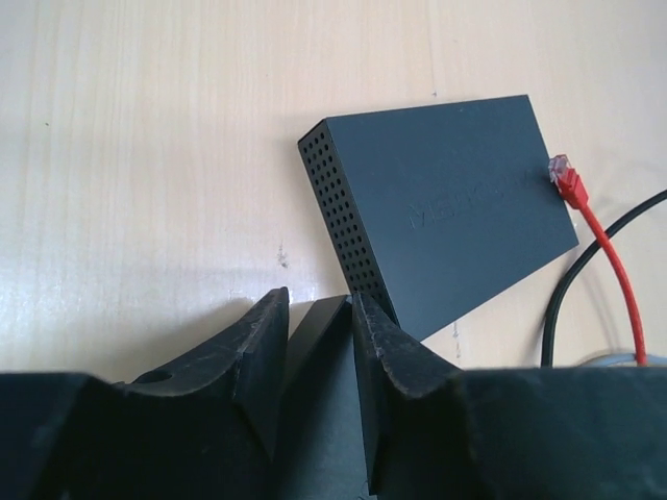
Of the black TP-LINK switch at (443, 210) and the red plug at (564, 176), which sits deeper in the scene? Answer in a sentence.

Of the black TP-LINK switch at (443, 210) and the red plug at (564, 176), the one sitting further away is the red plug.

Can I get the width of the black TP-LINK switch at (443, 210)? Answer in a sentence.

Measured across, the black TP-LINK switch at (443, 210) comes to 8.6 centimetres.

